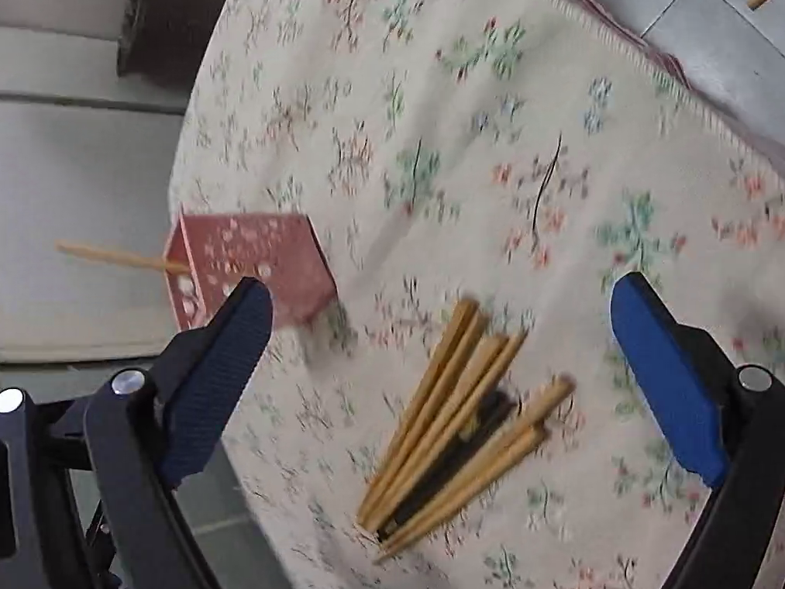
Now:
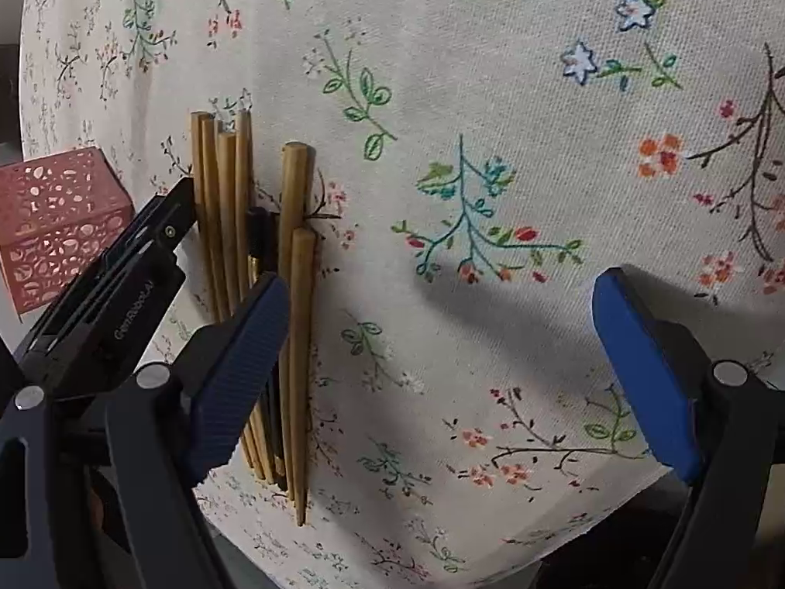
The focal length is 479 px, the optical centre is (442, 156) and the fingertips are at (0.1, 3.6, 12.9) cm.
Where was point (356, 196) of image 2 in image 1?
[594, 428]
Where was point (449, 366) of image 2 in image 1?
[599, 536]
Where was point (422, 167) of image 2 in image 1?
[652, 439]
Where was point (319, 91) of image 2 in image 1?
[600, 355]
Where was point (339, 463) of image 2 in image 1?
[457, 550]
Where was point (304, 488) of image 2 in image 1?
[402, 547]
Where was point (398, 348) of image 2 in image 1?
[569, 514]
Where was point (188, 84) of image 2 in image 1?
[462, 260]
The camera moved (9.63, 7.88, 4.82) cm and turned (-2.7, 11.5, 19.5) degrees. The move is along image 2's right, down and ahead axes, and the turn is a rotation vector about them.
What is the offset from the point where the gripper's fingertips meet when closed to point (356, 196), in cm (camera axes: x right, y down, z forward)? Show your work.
Same point in image 1: (594, 428)
Lens distortion: too large to triangulate
Depth by eye: about 15.6 cm
Right of the camera = (x - centre x) * depth / focal length = (356 - 442) * 15.6 / 479 = -2.8 cm
Down from the camera = (y - centre y) * depth / focal length = (196 - 156) * 15.6 / 479 = 1.3 cm
From the fingertips = (right, down, depth) - fingertips = (-2.8, 1.3, 15.6) - (0.1, 3.6, 12.9) = (-2.9, -2.3, 2.7) cm
Between the fingers? no
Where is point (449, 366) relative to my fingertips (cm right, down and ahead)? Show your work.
Same point in image 1: (599, 536)
Lens distortion: too large to triangulate
Depth by eye: about 14.9 cm
Right of the camera: about 0.3 cm
Down from the camera: about 7.0 cm
From the fingertips = (right, down, depth) - fingertips = (0.3, 7.0, 14.9) - (0.1, 3.6, 12.9) = (0.2, 3.4, 2.0) cm
Between the fingers? no
